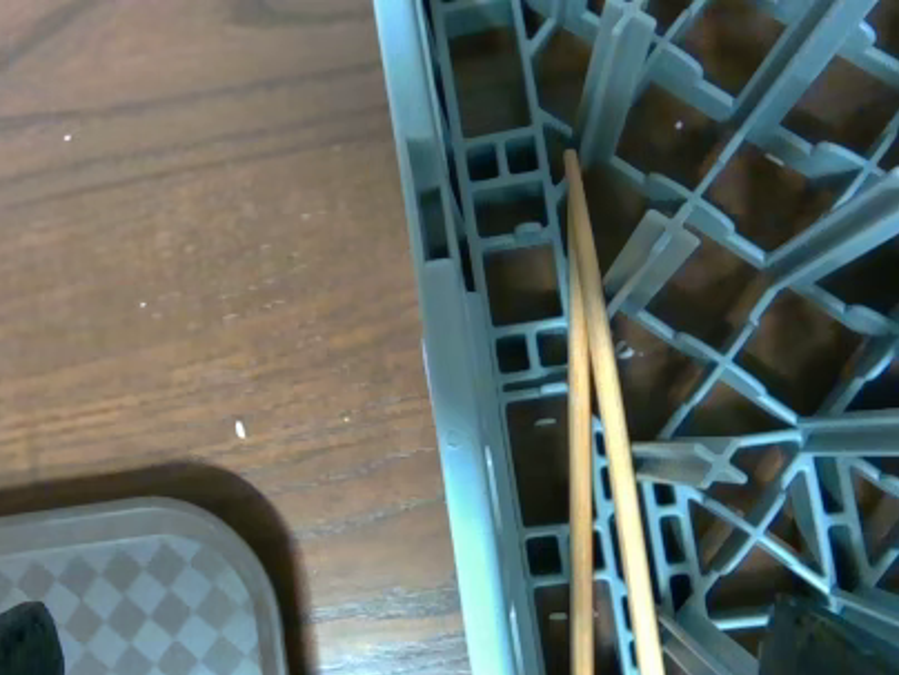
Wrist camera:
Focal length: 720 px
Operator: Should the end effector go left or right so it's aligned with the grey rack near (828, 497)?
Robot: right
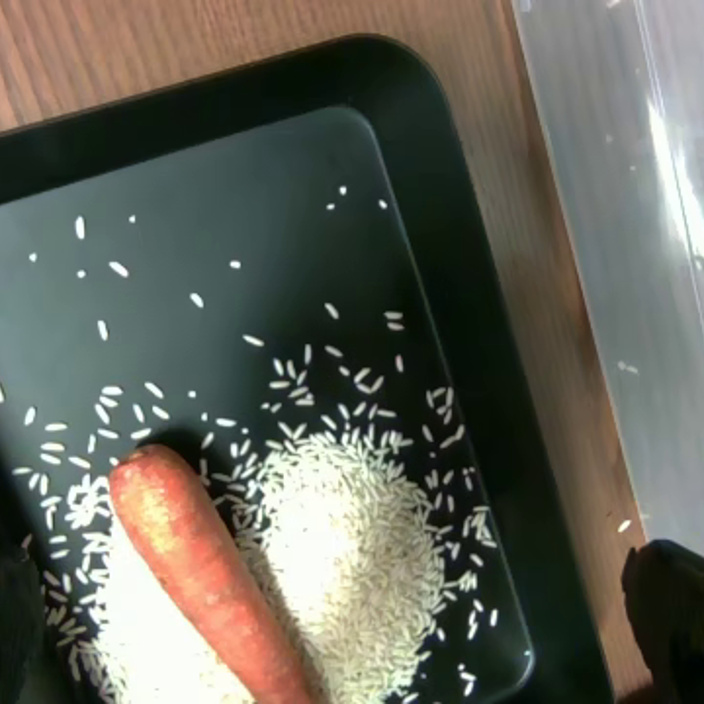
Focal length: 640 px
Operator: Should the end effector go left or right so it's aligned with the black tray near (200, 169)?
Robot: left
